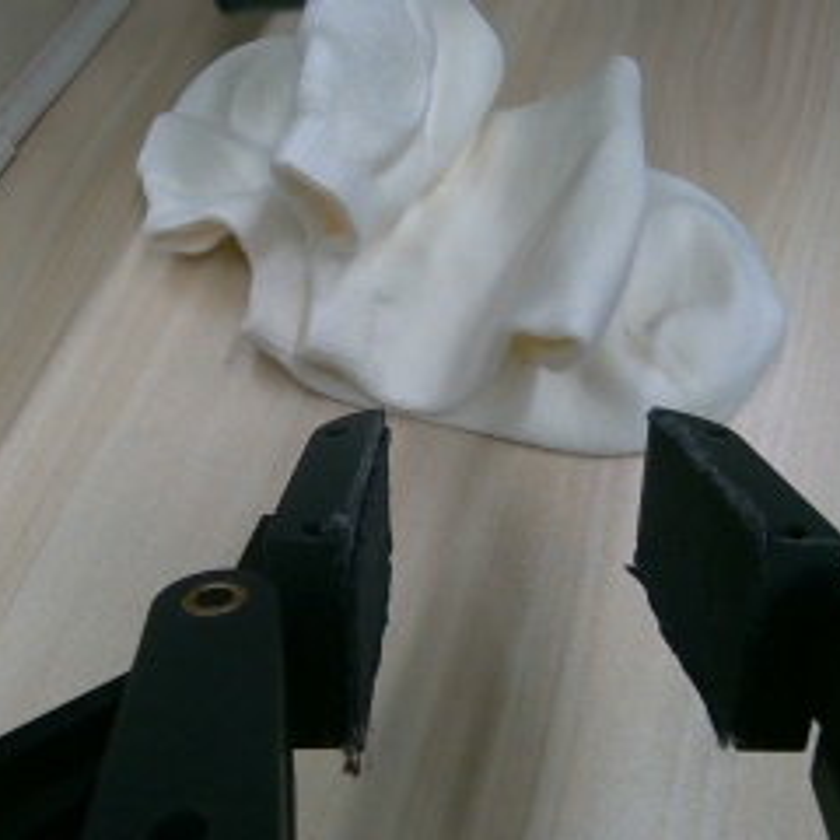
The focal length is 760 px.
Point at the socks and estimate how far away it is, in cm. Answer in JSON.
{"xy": [481, 264], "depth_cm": 18.2}
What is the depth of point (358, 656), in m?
0.08
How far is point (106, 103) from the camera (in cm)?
19.7
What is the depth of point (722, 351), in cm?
17.4
